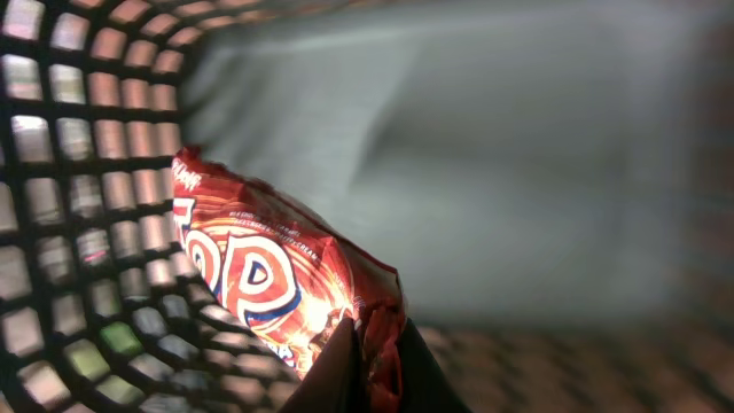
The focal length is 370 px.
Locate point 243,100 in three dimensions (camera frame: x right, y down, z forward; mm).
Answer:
(-100, -84, 295)

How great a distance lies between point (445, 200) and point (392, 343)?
0.654 feet

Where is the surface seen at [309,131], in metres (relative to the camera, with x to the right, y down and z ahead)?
(-0.046, -0.058, 0.286)

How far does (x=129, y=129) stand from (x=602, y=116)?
315 mm

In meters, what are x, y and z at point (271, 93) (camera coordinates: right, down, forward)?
(-0.076, -0.088, 0.288)

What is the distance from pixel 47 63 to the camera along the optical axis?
204mm

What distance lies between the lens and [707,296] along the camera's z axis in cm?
22.7

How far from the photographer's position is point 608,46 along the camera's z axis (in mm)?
230

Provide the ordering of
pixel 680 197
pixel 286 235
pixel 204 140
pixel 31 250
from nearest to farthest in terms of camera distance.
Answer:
pixel 286 235, pixel 31 250, pixel 680 197, pixel 204 140

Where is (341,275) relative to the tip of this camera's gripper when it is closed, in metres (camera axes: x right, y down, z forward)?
(-0.006, -0.016, 0.001)

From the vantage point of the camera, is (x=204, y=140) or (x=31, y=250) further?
(x=204, y=140)

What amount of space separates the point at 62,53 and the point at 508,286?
313mm

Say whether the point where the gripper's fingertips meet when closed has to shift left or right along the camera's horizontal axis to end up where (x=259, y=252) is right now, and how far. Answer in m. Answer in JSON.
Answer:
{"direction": "left", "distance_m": 0.033}

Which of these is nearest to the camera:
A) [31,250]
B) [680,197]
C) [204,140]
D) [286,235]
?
[286,235]

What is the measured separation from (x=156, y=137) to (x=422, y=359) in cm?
27.9

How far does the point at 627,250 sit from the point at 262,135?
0.272 m

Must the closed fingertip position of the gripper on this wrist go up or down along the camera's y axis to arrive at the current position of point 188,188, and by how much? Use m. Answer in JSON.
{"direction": "up", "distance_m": 0.040}

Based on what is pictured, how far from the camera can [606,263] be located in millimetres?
243

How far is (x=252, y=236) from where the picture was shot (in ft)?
0.383

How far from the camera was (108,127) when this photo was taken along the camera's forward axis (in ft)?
0.790

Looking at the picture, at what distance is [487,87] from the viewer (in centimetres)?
25.0

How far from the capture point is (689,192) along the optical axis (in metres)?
0.226

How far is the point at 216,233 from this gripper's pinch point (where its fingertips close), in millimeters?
64

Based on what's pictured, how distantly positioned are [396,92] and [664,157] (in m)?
0.176

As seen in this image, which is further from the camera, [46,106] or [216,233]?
[46,106]

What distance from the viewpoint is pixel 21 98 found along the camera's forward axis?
193 mm

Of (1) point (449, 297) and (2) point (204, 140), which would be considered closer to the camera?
(1) point (449, 297)
